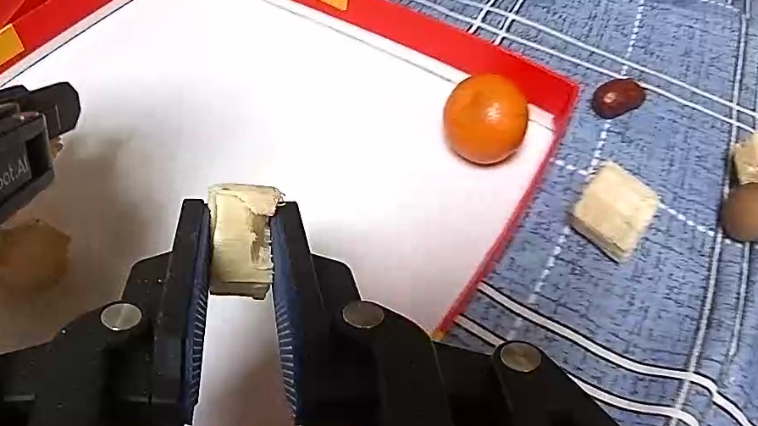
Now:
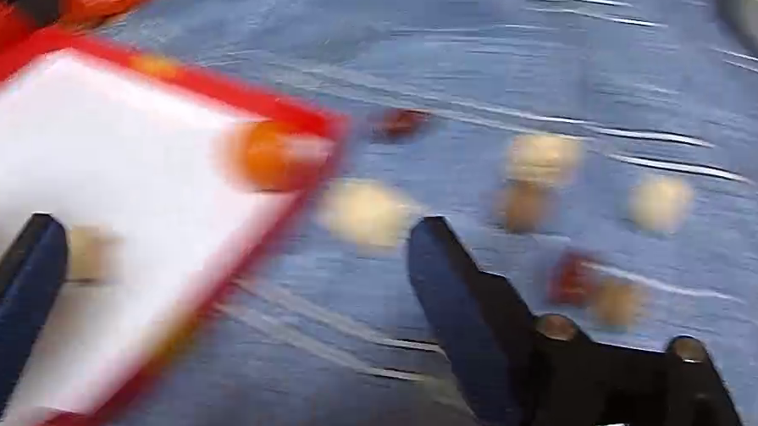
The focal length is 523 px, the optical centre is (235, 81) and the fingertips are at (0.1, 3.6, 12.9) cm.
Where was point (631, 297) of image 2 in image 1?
out of view
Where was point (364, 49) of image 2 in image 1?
[548, 1]
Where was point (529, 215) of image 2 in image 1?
[755, 223]
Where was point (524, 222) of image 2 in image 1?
[749, 230]
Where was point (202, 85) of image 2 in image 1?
[389, 18]
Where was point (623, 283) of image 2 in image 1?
out of view
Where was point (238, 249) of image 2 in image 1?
[476, 242]
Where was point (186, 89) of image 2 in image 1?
[366, 19]
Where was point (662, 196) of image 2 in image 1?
out of view
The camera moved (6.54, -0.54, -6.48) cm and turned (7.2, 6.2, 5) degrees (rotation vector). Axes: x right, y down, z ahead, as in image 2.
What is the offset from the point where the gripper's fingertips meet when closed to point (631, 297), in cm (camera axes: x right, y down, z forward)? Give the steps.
Match in image 1: out of view, so can't triangulate
Depth by eye ~ 14.8 cm
Right of the camera ~ 15.5 cm
Down from the camera ~ 8.4 cm
Offset = (right, down, depth) - fingertips = (15.5, 8.4, 14.8) - (0.1, 3.6, 12.9) = (15.4, 4.8, 1.9) cm
Between the fingers? no
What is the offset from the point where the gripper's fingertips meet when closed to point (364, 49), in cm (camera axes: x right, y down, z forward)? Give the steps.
Match in image 1: (548, 1)
Lens distortion: too large to triangulate
Depth by eye ~ 34.6 cm
Right of the camera ~ 8.8 cm
Down from the camera ~ -2.2 cm
Offset = (right, down, depth) - fingertips = (8.8, -2.2, 34.6) - (0.1, 3.6, 12.9) = (8.7, -5.8, 21.7) cm
Between the fingers? no
